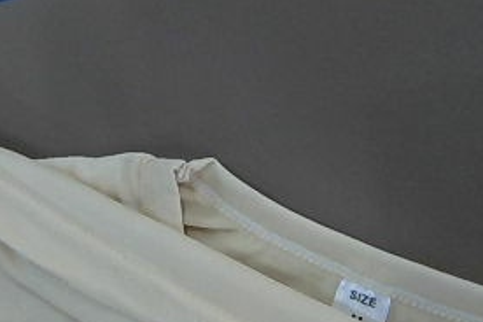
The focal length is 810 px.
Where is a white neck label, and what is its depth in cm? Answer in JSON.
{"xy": [359, 301], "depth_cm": 30.5}
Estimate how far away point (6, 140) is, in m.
0.365
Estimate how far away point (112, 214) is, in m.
0.329
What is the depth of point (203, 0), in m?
0.335
